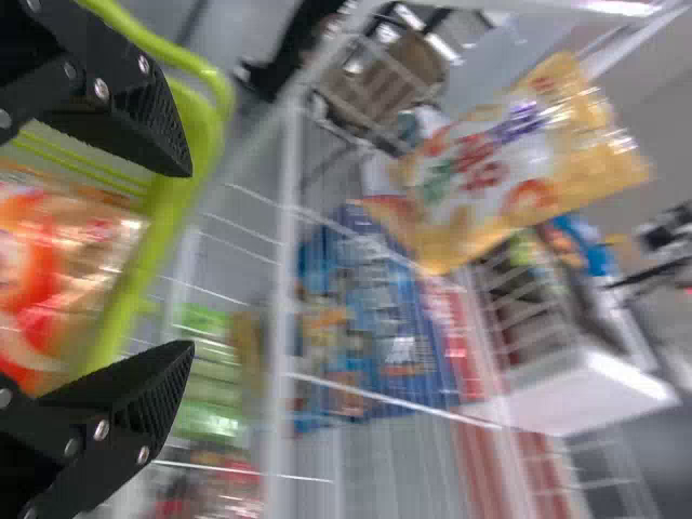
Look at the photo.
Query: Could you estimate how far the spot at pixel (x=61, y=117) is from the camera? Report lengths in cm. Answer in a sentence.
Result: It's 11.0 centimetres away.
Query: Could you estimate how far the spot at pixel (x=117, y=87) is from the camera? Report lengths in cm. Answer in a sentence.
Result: It's 11.1 centimetres away.
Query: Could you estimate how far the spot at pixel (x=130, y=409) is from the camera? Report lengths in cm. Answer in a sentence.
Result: It's 13.0 centimetres away.
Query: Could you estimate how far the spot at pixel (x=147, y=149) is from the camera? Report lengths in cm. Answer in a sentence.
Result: It's 13.3 centimetres away.
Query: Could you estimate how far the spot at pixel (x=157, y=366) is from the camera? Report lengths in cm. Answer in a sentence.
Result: It's 15.0 centimetres away.
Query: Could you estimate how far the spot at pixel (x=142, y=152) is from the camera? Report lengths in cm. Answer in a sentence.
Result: It's 13.5 centimetres away.
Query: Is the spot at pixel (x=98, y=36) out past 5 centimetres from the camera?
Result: yep
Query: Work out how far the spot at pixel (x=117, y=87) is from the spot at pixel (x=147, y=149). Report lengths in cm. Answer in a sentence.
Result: It comes to 2.5 centimetres.
